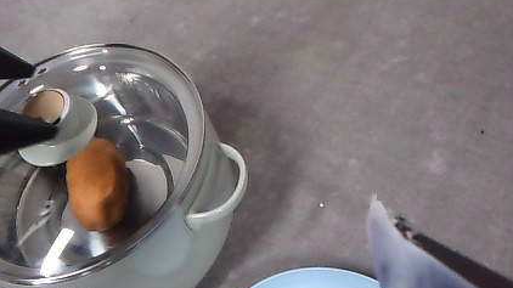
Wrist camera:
Tell me the along-axis distance from the gripper's tips to the potato at (101, 185).
A) 176.7 centimetres
B) 99.1 centimetres
C) 31.2 centimetres
D) 55.6 centimetres
-> C
Check the distance from my fingertips to the lid knob at (62, 125).
A) 49.7 centimetres
B) 73.7 centimetres
C) 33.5 centimetres
-> C
Left or right: where is the potato at (101, 185) relative to the jaws?
A) right
B) left
-> B
